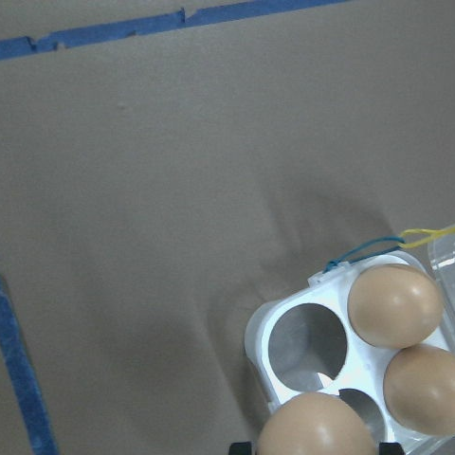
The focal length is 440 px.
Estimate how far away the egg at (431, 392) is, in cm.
21.2
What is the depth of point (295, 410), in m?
0.155
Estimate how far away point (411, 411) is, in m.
0.212
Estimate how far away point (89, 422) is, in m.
0.204
